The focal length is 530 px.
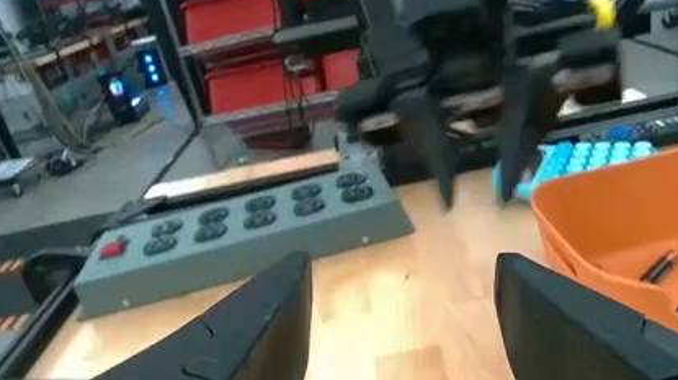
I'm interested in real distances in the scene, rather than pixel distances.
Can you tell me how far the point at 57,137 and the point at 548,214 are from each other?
457.5 centimetres

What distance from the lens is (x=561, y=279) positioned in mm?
88

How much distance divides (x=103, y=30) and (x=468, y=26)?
216.35 inches

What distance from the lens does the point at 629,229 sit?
40.7 centimetres

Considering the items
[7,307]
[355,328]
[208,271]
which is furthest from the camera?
[7,307]

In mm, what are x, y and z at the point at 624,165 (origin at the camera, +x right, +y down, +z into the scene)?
(218, -19, 391)

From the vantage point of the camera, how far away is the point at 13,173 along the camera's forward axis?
3856 millimetres

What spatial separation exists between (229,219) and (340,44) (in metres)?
0.59

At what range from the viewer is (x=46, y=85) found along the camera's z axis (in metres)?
4.22

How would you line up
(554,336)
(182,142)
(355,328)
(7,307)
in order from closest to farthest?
(554,336) → (355,328) → (7,307) → (182,142)

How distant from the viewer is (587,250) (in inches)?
16.15

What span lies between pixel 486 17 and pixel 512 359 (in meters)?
0.25

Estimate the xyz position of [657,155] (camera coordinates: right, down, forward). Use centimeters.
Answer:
(24.3, -2.6, 39.0)

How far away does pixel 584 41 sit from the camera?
0.30 meters

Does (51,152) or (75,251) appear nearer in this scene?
(75,251)

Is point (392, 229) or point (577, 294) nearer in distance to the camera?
point (577, 294)

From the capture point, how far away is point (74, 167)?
161.02 inches

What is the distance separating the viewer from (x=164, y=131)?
180.91 inches

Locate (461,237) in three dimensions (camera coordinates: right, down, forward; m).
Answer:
(0.117, 0.045, 0.502)

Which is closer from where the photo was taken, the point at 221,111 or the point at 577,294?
the point at 577,294

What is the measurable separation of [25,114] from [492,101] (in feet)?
16.18

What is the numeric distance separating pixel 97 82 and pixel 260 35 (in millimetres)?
3288

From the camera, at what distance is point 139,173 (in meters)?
3.72
